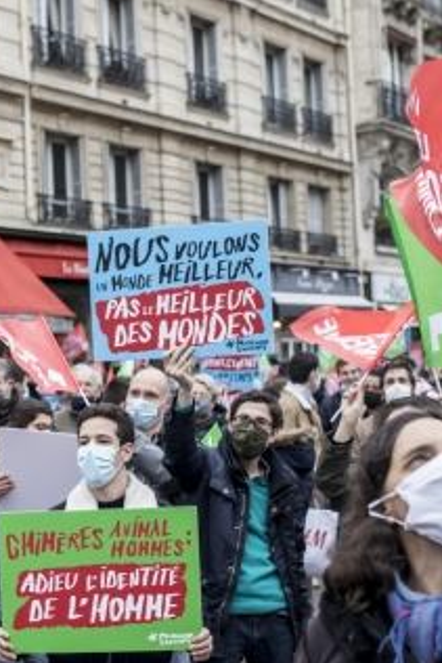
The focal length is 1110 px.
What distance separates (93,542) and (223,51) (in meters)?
20.5

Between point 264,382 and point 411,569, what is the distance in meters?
7.33

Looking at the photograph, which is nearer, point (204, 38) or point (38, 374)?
point (38, 374)

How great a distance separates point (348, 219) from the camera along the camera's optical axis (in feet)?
90.1

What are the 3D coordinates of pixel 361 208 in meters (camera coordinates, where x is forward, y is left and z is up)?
(27.85, -3.47, 3.04)

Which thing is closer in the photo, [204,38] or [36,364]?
[36,364]

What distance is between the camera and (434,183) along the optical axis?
4286 millimetres

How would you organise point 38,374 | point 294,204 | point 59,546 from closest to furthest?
point 59,546 → point 38,374 → point 294,204

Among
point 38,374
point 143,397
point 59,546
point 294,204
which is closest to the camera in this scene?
point 59,546

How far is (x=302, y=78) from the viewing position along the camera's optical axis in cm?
2633

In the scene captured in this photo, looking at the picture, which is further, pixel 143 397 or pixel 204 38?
pixel 204 38

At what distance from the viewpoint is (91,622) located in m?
3.78

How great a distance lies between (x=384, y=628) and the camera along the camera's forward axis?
217cm

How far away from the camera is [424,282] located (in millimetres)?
5078

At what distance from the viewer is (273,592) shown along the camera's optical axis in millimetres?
4459

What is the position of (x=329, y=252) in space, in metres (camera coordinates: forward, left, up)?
(26.63, -2.58, 1.86)

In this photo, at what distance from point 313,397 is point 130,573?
238 inches

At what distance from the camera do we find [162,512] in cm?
390

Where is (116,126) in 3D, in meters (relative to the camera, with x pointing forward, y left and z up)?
(20.57, 1.94, 3.78)

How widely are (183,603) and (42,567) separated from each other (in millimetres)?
509

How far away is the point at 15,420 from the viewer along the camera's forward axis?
6.15 meters

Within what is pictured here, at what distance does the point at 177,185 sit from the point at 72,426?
14.8m

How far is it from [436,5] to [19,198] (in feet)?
59.6
